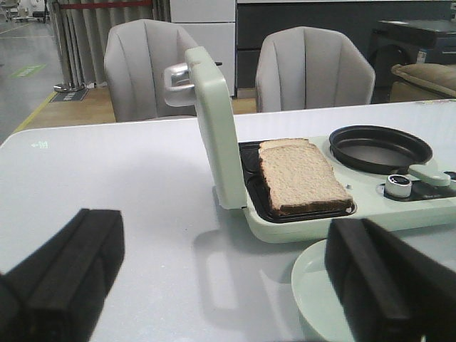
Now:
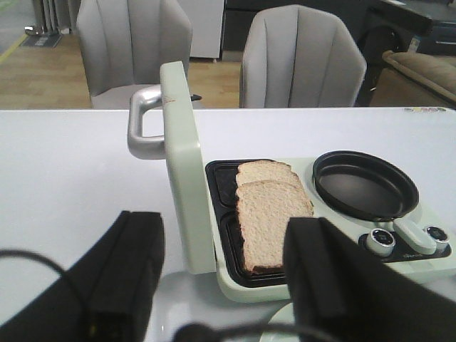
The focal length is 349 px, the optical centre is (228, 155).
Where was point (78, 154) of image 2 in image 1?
[115, 154]
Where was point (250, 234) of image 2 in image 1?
[275, 183]
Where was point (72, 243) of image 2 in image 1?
hidden
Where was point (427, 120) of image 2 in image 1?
[439, 109]
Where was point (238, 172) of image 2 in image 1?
[260, 147]
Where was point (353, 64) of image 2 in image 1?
[362, 73]
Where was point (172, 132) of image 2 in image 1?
[200, 77]
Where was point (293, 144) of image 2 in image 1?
[310, 134]
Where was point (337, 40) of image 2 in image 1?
[344, 53]
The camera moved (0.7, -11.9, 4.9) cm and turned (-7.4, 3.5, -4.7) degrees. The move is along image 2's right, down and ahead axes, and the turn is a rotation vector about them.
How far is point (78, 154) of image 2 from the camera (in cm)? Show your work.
In image 1: (115, 154)
Lens distortion: small
Without the rotation = (115, 154) rotated by (7.4, -3.5, 4.7) degrees = (92, 98)
Disparity in y = 98 - 154 = -56 px
Pixels from centre = 98 - 155 = -57 px
Depth = (focal length * move down - pixels from centre * move ahead) / disparity = (349 * (-11.9) - (-57) * 4.9) / (-56) = (-4153.1 - (-279.3)) / (-56) = -3873.8 / (-56) = 69.2 cm
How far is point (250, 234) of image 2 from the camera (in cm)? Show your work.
In image 1: (275, 183)
Lens distortion: small
Without the rotation = (275, 183) rotated by (7.4, -3.5, 4.7) degrees = (253, 141)
Disparity in y = 141 - 234 = -93 px
Pixels from centre = 141 - 155 = -14 px
Depth = (focal length * move down - pixels from centre * move ahead) / disparity = (349 * (-11.9) - (-14) * 4.9) / (-93) = (-4153.1 - (-68.6)) / (-93) = -4084.5 / (-93) = 43.9 cm
